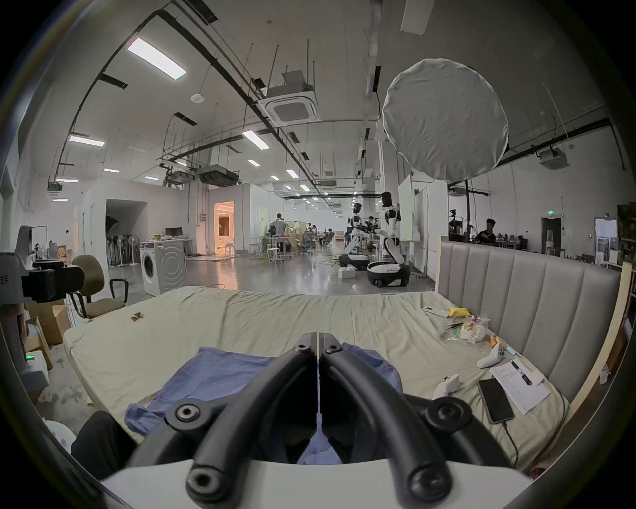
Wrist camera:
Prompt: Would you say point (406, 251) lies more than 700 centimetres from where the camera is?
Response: no

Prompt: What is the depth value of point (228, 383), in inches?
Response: 15.8 inches

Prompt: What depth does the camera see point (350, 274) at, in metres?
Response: 3.652 metres

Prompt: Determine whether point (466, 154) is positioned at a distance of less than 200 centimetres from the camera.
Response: yes

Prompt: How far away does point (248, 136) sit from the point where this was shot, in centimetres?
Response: 393.9 centimetres

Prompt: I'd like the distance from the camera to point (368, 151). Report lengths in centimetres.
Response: 678.7 centimetres

